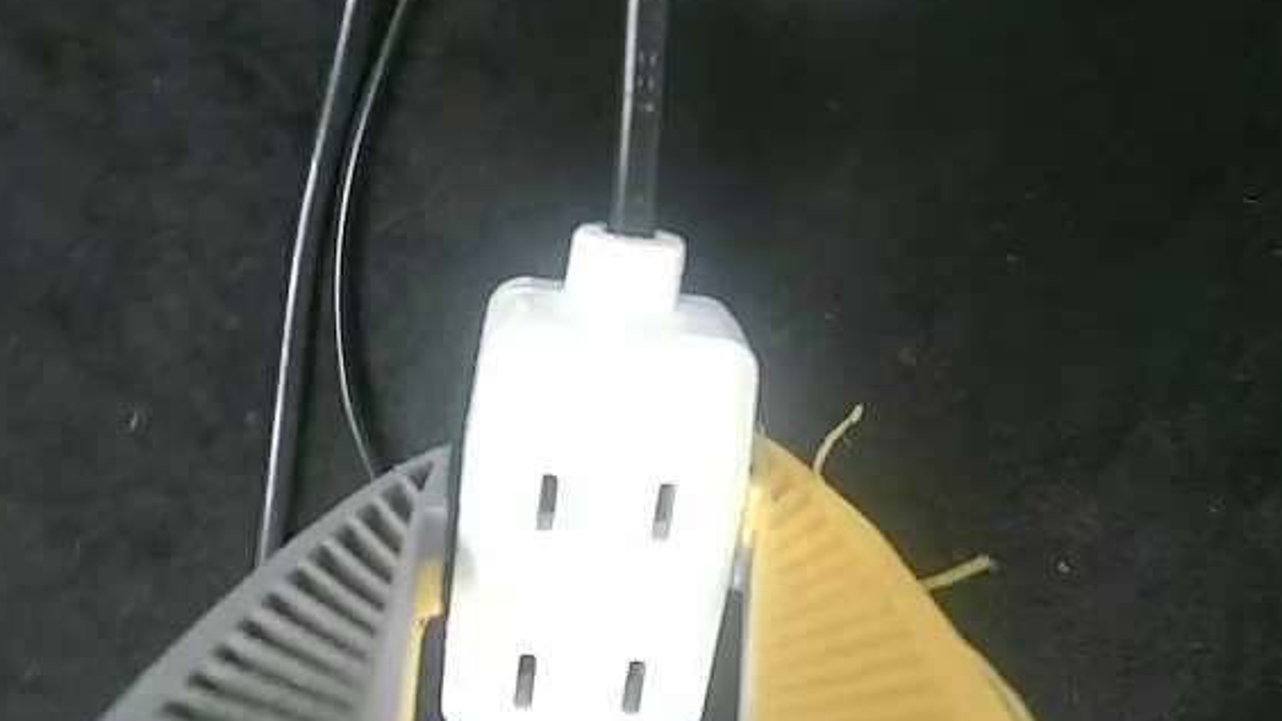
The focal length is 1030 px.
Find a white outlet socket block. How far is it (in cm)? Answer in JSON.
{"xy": [612, 410], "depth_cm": 10.9}
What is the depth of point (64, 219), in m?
0.145
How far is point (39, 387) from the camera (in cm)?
15.8
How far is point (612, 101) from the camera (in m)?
0.142
